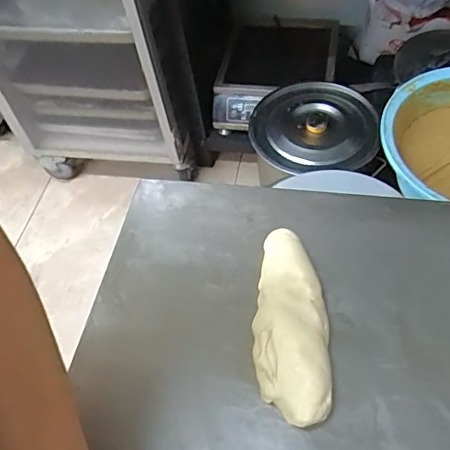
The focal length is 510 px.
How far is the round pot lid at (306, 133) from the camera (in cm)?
125.2
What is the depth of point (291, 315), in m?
0.41
